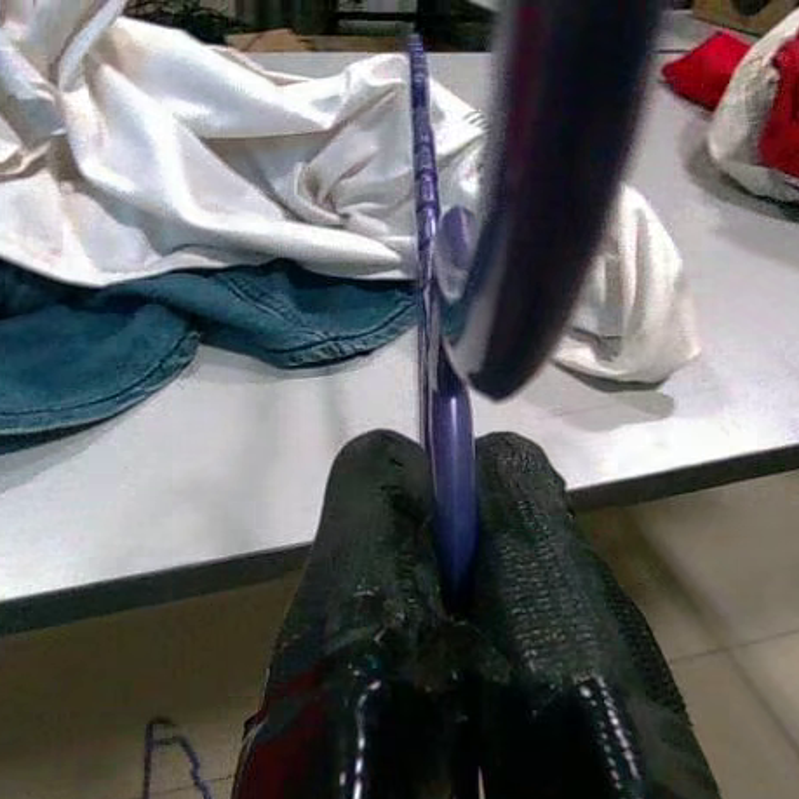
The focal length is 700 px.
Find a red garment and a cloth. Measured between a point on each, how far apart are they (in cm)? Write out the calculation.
Red garment: at (698, 77), depth ≈ 70.2 cm
Cloth: at (72, 140), depth ≈ 30.8 cm
Difference across the image ≈ 49.6 cm
Depth difference = 70.2 - 30.8 = 39.4 cm
Total distance = √(difference across the image² + depth difference²) = √(49.6² + 39.4²) = 63.3 cm
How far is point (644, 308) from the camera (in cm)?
29.4
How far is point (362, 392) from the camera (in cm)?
29.7
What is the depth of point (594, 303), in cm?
31.5
